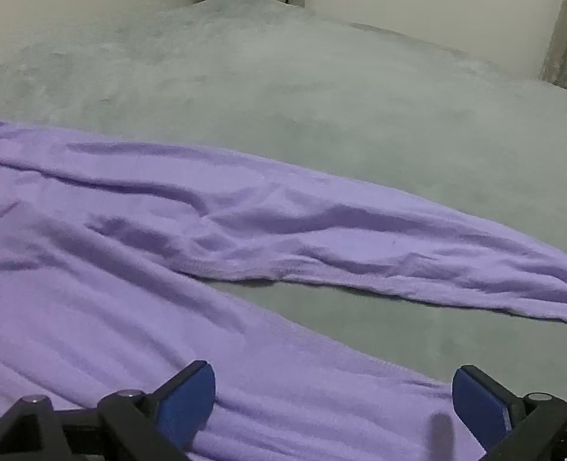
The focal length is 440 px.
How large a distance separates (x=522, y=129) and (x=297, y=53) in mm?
392

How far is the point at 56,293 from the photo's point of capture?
0.191m

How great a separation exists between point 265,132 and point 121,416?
332 mm

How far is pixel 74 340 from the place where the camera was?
16.9 cm

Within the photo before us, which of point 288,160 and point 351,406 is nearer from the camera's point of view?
point 351,406

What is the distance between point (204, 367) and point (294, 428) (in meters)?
0.048

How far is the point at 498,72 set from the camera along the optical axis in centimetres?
104.0

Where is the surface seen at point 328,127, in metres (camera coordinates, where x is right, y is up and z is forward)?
(0.042, 0.101, 0.419)

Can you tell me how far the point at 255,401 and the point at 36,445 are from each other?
9.4 centimetres

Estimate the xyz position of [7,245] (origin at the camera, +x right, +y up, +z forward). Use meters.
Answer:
(-0.154, -0.005, 0.209)

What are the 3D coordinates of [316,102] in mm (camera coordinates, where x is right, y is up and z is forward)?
(36, 148, 487)

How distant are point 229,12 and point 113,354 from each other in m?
1.152

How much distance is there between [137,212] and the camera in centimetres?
24.8

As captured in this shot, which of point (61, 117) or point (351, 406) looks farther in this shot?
point (61, 117)

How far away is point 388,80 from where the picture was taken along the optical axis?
64.3 cm

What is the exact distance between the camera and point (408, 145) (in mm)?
411

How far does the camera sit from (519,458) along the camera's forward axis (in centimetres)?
5.9

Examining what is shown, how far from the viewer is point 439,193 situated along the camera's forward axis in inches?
13.09

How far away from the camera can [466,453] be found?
0.469ft

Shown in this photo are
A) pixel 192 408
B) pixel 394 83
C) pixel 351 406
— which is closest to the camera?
pixel 192 408

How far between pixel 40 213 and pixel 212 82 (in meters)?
0.339

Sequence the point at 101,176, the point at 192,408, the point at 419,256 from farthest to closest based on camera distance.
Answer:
the point at 101,176 > the point at 419,256 > the point at 192,408

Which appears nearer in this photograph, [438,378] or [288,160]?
[438,378]
